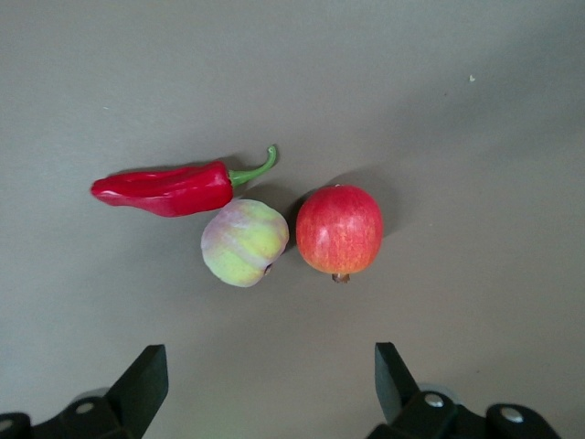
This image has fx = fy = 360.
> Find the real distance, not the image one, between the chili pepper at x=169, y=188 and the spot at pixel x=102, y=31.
~14.1 centimetres
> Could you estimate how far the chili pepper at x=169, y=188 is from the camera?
~30.6 centimetres
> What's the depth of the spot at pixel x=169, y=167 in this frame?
~33.8 centimetres
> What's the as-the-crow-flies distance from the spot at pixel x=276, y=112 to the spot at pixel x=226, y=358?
~29.8 centimetres
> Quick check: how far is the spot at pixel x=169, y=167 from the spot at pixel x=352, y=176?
~17.4 centimetres
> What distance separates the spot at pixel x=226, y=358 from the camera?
~43.3 centimetres
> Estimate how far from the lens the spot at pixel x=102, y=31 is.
~29.2 centimetres
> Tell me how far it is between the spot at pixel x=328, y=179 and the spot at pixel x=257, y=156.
~7.0 centimetres
